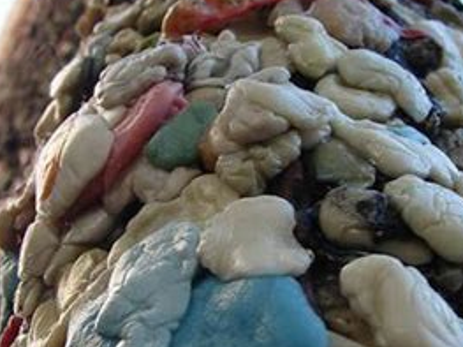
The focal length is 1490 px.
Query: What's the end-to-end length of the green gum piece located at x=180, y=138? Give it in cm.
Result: 1.7
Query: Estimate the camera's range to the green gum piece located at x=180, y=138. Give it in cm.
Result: 30.7
